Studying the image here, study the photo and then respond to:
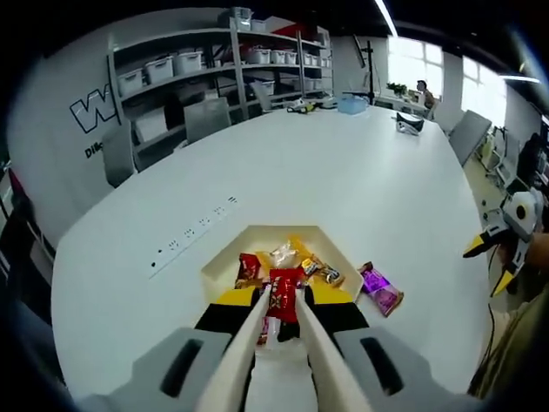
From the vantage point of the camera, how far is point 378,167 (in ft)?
1.54

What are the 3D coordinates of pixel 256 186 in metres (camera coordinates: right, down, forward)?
(-0.045, -0.047, 0.451)

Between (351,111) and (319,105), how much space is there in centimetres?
23.4

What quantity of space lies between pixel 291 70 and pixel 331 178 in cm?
367.5

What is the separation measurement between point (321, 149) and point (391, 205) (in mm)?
327

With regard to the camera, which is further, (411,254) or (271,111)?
(271,111)

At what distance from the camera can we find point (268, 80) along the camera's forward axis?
2.77 m

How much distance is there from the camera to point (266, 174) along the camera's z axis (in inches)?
19.37

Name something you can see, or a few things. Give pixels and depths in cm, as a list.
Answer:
- purple packet (380,289): 19.8 cm
- shallow container (225,262): 26.8 cm
- red snack packet (283,295): 12.2 cm

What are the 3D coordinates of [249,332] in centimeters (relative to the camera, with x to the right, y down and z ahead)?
(-1.1, 5.3, 6.3)

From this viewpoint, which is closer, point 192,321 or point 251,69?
point 192,321

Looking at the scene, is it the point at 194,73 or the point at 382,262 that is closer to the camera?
the point at 382,262

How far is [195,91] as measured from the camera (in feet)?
6.66

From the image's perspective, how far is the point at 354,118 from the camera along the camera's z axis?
936mm

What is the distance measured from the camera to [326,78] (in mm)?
3554

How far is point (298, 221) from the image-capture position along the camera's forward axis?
0.34m

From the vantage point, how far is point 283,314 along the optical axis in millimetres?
114

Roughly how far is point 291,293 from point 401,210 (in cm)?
33.8
